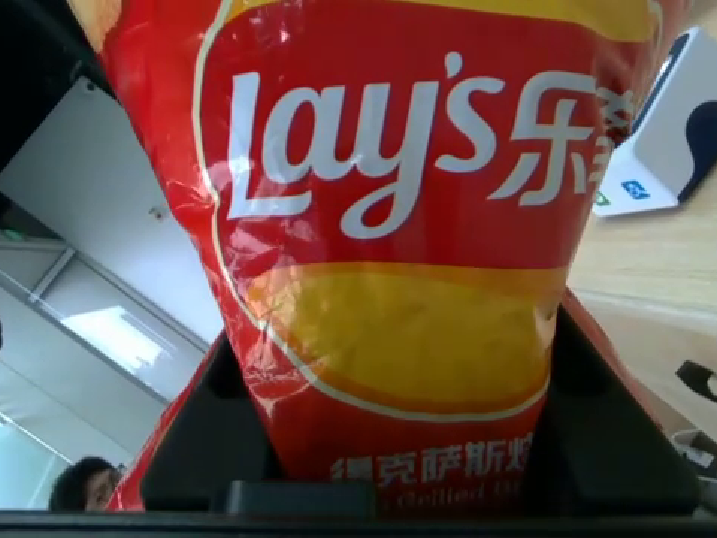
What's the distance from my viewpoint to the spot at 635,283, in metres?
0.32 metres.
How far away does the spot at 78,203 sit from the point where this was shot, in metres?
3.18 metres.
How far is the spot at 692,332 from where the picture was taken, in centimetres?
26 centimetres.
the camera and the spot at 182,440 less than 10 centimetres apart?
Yep.
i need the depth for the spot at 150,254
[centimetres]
325 centimetres.
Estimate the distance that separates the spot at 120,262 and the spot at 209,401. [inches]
138 inches.
